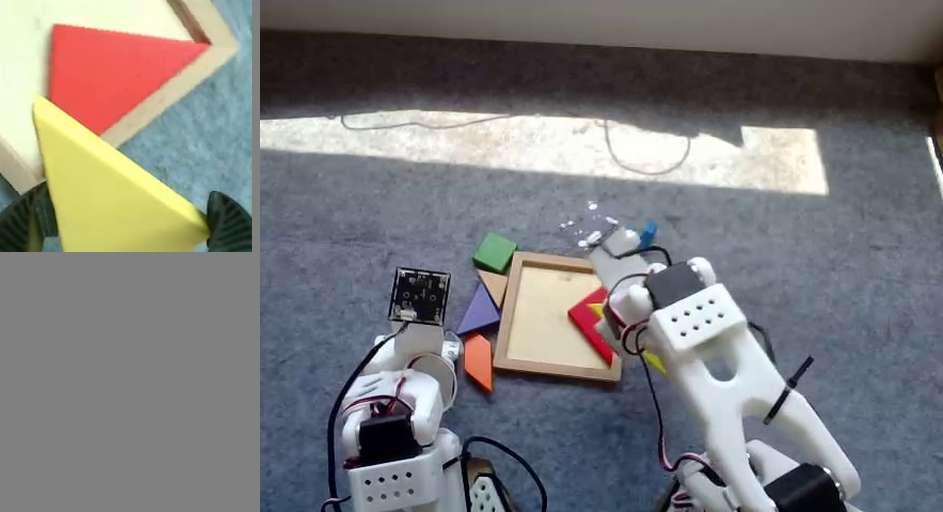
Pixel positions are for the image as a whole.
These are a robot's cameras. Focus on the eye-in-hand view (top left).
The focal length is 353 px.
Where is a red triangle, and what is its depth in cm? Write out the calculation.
Location: (110, 73)
Endpoints: (120, 119), (130, 34)
Span in pixels = sqrt((130 - 120)**2 + (119 - 34)**2) = 86 px
Actual span ~ 3.7 cm
Distance from the camera = focal length * actual span / span in pixels = 353 * 3.7 / 86 = 15.2 cm
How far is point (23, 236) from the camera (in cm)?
9.6
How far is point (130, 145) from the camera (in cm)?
17.1
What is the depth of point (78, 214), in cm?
11.0
